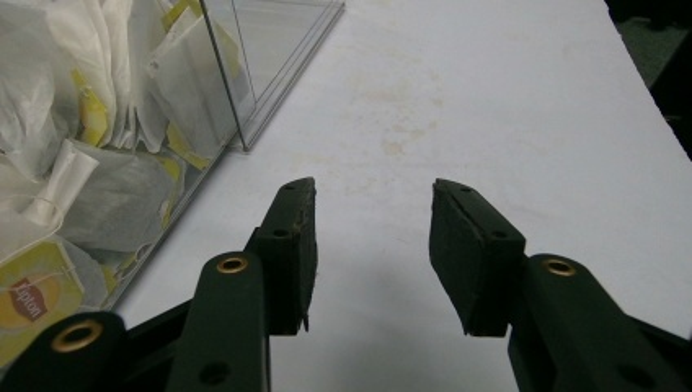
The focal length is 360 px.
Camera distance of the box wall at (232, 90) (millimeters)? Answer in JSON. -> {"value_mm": 160}
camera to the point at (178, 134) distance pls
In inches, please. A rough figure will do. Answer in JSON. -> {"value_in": 6}
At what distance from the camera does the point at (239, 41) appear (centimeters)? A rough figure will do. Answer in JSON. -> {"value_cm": 16}
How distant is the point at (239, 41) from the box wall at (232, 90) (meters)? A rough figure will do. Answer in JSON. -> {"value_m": 0.02}
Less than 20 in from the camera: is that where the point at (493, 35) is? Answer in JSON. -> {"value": true}
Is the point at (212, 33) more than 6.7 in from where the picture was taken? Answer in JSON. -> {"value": false}
